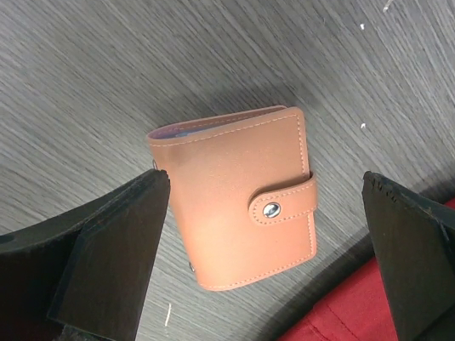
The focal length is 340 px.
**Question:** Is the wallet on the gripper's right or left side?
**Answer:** left

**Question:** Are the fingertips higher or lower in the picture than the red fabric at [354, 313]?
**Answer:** higher

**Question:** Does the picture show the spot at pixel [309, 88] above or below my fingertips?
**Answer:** above

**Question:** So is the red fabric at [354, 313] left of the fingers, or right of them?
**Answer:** right

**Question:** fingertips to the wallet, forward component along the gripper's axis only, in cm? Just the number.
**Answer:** 0.9

